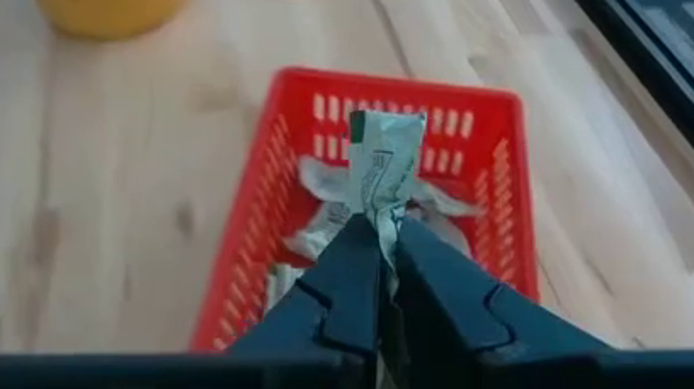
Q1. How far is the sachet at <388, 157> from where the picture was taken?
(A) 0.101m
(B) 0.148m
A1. (A)

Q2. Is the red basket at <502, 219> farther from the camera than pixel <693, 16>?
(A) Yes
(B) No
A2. (B)

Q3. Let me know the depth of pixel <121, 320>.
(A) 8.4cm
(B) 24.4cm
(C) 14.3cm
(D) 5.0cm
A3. (B)

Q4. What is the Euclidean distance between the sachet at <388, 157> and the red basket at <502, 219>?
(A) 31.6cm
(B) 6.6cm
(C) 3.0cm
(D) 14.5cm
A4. (D)

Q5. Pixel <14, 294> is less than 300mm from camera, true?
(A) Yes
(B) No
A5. (A)

